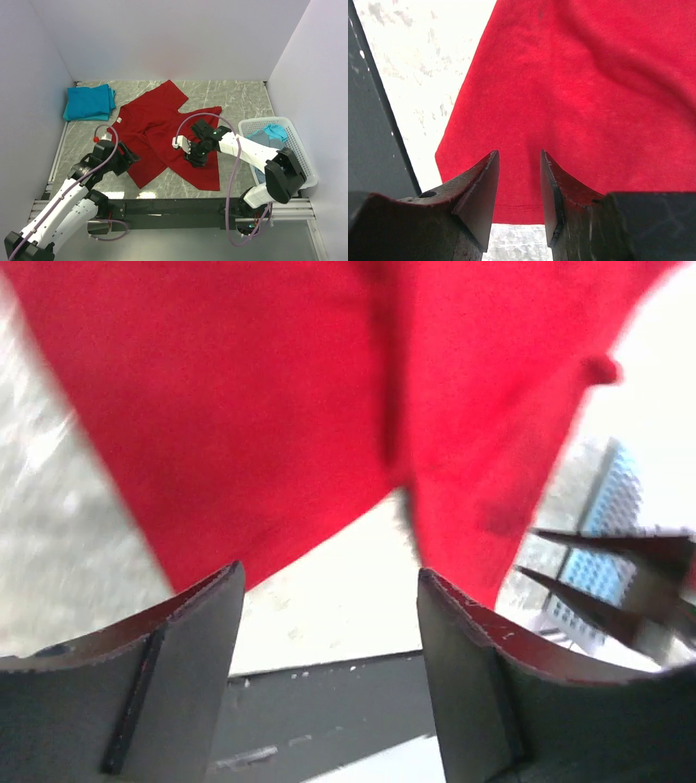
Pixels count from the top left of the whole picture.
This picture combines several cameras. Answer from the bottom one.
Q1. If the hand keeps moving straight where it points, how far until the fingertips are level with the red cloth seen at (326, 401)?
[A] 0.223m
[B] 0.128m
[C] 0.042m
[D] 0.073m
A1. [B] 0.128m

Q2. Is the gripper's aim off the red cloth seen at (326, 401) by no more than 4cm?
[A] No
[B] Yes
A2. [B] Yes

